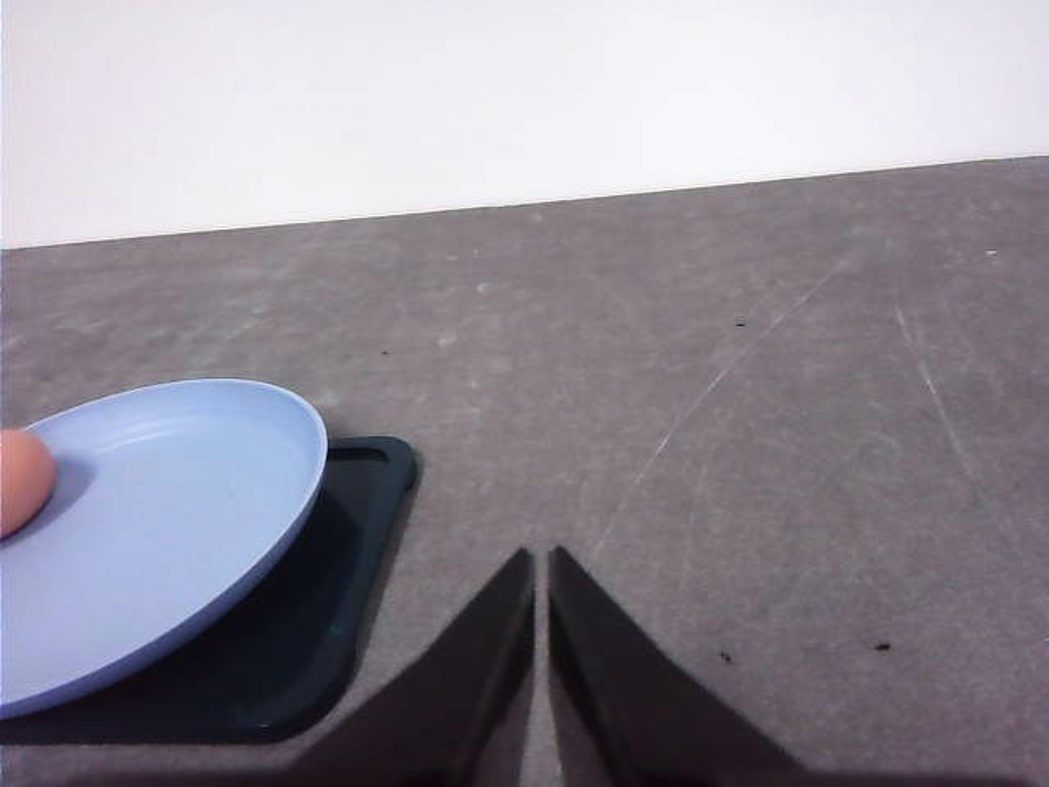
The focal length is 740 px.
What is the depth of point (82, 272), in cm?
65.3
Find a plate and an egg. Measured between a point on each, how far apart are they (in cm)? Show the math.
Plate: at (187, 482), depth ≈ 35.2 cm
Egg: at (27, 466), depth ≈ 33.3 cm
Offset across the image ≈ 6.4 cm
Depth offset = 35.2 − 33.3 = 1.9 cm
Total distance = √(offset across the image² + depth offset²) = √(6.4² + 1.9²) = 6.7 cm
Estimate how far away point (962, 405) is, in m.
0.363
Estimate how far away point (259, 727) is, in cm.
24.0
